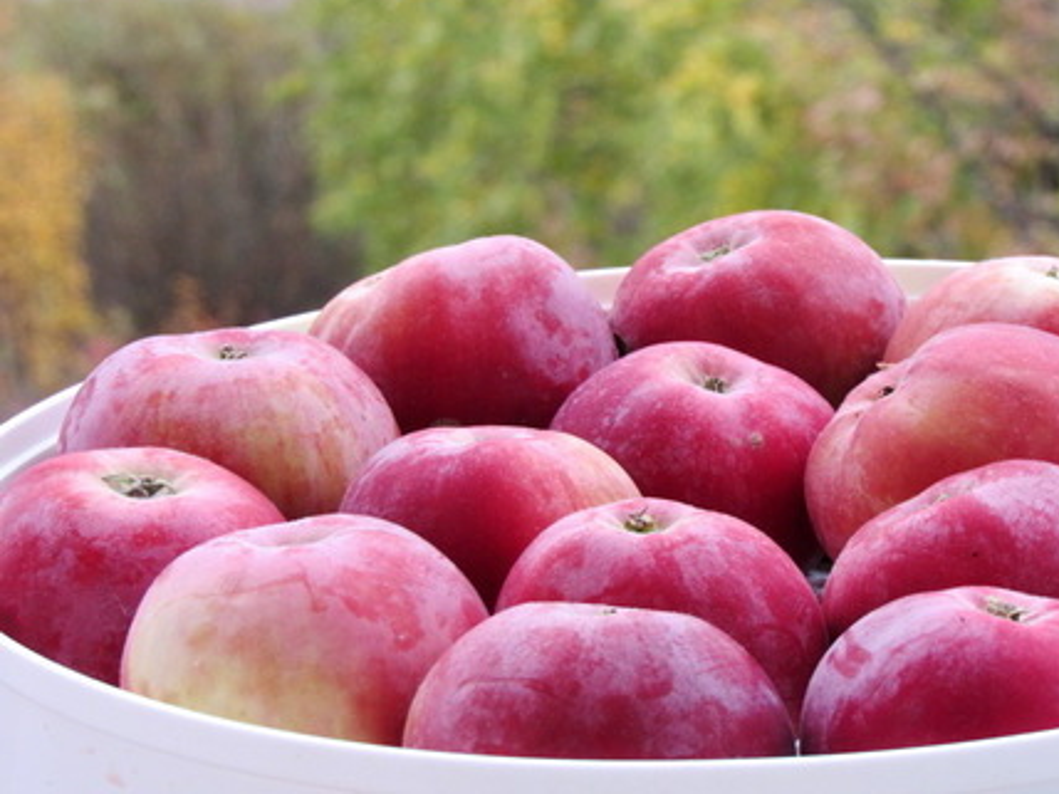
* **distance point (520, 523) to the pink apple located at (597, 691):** 11.2 centimeters
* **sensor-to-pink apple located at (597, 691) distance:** 57.4 centimeters
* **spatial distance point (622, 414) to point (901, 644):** 16.7 centimeters
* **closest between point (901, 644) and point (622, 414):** point (901, 644)
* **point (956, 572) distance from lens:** 64.0 centimeters
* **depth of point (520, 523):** 68.1 centimeters
